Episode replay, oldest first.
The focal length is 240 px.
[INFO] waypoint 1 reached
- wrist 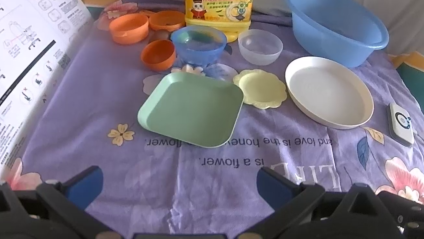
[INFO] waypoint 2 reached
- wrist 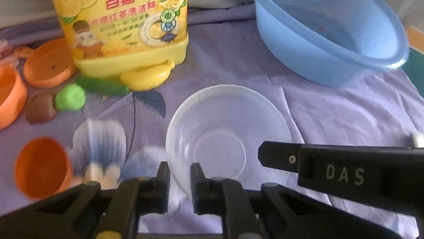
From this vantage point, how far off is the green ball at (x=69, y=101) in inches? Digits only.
10.5
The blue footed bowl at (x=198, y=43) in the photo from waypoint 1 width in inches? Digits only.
3.7
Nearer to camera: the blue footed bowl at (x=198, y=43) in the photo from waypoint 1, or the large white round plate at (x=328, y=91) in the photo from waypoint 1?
large white round plate
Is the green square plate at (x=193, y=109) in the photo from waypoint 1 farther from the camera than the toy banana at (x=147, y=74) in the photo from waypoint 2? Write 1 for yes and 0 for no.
1
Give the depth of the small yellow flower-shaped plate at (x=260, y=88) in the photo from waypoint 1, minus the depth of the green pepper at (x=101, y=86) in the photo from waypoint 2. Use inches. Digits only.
4.6
